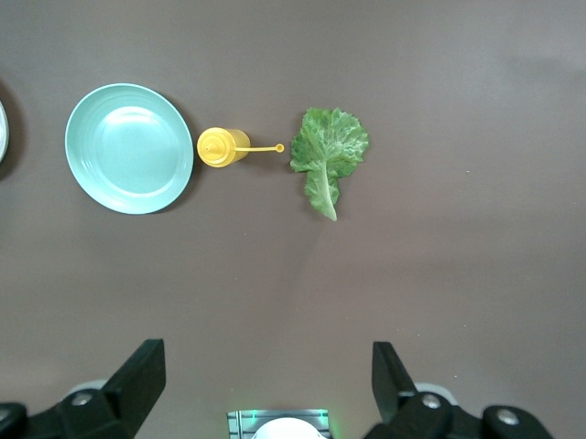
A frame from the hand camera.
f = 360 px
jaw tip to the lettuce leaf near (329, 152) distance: 42.2 cm
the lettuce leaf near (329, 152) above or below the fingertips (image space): above
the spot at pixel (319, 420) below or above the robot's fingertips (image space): below
